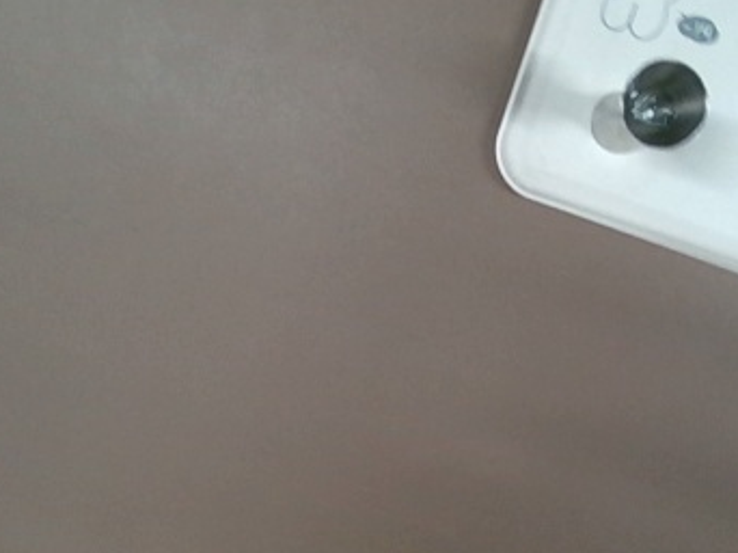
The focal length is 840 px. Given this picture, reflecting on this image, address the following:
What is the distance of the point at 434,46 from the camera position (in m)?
0.567

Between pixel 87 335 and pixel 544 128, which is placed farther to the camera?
pixel 87 335

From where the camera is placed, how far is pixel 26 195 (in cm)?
60.3

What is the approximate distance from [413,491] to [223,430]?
0.472 ft

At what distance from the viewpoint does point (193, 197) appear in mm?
593

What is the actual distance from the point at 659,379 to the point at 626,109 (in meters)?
0.190

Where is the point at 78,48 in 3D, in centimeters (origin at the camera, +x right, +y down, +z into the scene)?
(-19.0, -15.0, 58.9)

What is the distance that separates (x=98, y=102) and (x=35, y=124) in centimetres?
4.5

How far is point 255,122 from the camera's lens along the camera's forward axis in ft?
1.915

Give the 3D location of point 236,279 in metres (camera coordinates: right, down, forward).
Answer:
(-0.091, 0.003, 0.597)

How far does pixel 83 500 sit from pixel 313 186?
0.285 m

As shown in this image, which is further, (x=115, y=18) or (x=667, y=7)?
(x=115, y=18)

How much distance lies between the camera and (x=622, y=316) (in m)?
0.575

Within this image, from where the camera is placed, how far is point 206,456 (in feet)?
2.010

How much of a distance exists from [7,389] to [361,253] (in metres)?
0.272

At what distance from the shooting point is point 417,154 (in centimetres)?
57.6

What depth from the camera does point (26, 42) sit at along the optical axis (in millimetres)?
591

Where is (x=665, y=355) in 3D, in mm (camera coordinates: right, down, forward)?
(211, 56, 575)

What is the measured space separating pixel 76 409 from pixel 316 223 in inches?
8.62

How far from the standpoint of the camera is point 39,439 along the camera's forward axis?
622mm
